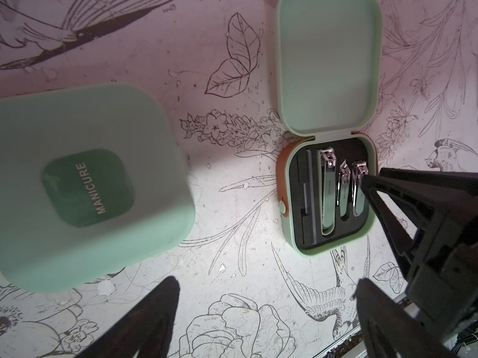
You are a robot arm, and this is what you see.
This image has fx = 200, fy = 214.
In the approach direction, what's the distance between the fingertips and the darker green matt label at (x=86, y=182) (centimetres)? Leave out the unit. 4.3
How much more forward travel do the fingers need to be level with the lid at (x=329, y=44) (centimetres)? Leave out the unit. 16.7
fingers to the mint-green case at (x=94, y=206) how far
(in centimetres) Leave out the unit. 11.5
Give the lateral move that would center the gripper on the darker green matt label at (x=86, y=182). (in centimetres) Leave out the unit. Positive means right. -10.9
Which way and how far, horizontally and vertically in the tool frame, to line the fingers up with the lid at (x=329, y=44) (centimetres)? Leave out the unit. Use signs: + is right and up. +5.9, +10.8
